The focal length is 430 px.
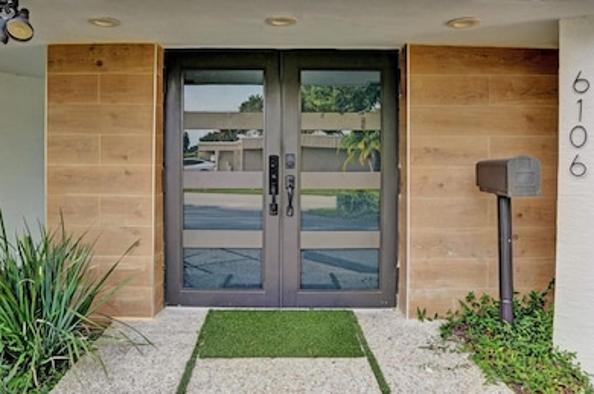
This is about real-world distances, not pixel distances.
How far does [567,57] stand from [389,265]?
2.16m

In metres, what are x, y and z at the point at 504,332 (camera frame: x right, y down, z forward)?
(1.54, 0.99, 3.40)

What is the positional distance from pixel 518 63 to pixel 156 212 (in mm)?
3329

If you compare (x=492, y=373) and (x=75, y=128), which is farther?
(x=75, y=128)

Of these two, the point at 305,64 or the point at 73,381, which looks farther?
the point at 305,64

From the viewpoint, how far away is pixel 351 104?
13.1 ft

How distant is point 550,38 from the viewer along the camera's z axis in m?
3.43

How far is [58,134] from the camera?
3578 millimetres

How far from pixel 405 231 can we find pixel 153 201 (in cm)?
219

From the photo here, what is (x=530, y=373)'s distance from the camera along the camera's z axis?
3006 mm

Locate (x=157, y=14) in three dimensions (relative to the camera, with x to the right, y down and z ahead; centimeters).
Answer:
(-96, -126, 285)

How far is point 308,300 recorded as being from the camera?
13.3 ft

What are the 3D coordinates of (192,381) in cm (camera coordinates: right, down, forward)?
(-68, 117, 285)

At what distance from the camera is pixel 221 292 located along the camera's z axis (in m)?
4.02

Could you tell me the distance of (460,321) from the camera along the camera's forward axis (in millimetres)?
3719

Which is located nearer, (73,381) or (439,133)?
(73,381)

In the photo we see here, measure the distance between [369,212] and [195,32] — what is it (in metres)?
2.19

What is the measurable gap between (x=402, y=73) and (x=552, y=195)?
1629 millimetres

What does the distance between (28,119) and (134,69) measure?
2419 millimetres

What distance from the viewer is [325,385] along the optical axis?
9.34 feet

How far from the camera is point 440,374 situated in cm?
297
